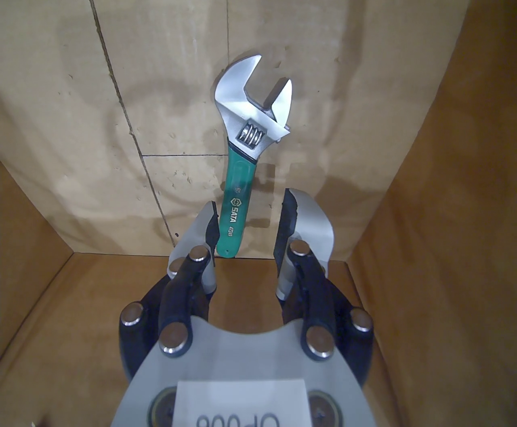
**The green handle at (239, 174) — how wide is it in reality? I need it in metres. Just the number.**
0.018

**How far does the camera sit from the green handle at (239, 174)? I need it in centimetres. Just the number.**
12.5

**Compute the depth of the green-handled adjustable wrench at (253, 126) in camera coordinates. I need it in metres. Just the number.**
0.107

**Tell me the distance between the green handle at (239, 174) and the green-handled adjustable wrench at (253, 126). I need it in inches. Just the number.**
1.2

